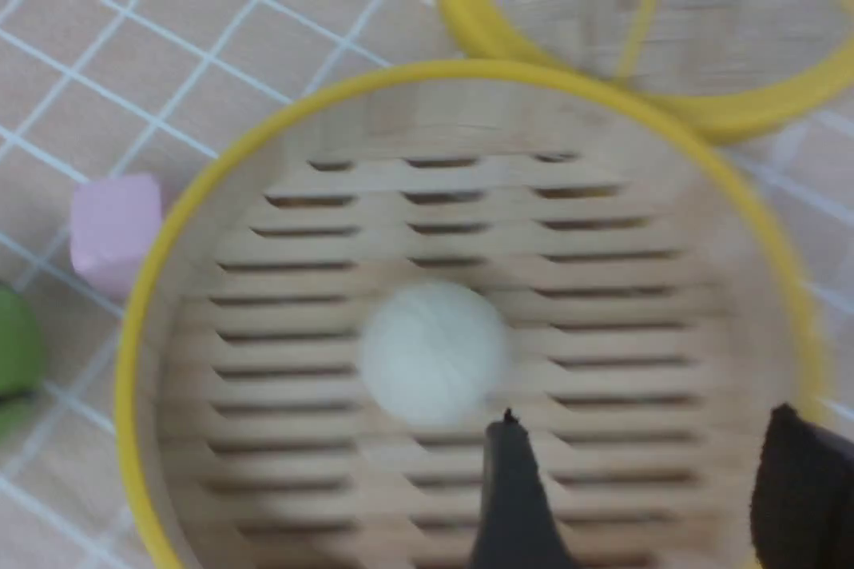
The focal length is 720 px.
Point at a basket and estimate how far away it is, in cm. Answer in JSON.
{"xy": [147, 320], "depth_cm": 23.5}
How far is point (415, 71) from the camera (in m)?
0.25
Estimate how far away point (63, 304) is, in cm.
30.2
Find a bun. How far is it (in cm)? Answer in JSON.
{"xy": [433, 352], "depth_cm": 22.7}
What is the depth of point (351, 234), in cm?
27.9
